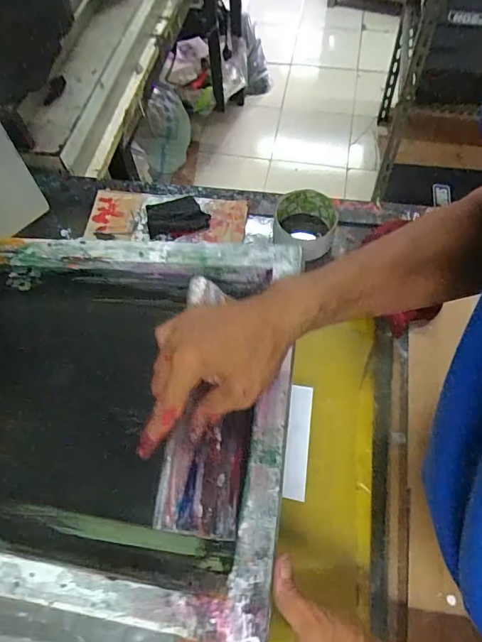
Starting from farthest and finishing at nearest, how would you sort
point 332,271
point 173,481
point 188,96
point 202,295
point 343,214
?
point 188,96
point 343,214
point 202,295
point 332,271
point 173,481

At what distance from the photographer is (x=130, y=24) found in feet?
2.712

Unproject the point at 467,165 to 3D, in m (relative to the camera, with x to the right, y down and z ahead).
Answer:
(0.872, -0.598, 1.740)

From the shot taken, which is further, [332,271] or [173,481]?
[332,271]

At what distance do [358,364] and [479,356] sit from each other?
0.266 metres

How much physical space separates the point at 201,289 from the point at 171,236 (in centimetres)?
22.3

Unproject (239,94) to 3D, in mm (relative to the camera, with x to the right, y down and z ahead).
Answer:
(-7, -835, 1662)

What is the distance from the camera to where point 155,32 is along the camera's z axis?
893mm

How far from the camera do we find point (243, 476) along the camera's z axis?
1.240ft

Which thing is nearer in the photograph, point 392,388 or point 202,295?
point 202,295

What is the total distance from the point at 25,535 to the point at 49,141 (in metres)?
0.564

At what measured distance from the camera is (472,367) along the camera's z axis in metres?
0.290

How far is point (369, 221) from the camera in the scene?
0.618 metres

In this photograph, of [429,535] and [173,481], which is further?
[429,535]

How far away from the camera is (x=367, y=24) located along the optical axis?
203.2 centimetres

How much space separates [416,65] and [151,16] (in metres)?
0.671

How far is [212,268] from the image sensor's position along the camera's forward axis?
0.488m

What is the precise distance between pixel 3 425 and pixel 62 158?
1.423 feet

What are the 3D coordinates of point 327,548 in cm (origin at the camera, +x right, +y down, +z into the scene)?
(9.4, 24.7, 49.1)

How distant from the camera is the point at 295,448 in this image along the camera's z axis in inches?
19.44

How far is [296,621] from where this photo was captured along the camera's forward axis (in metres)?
0.341

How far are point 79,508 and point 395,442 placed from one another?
329 millimetres

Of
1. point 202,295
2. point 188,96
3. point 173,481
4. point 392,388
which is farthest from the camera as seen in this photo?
point 188,96
